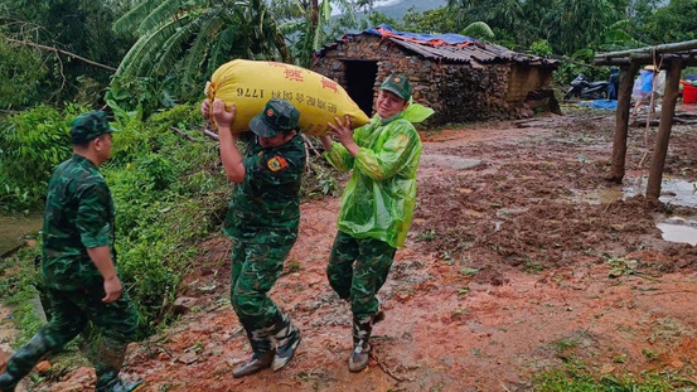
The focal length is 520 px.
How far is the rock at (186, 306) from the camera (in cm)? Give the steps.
Edges: (172, 305), (196, 305)
True span ≈ 20.6 cm
Apparent span = 196 − 172 = 24 px
Distance from the camera = focal length × true span ÷ apparent span = 520 × 20.6 ÷ 24 = 446.3 cm
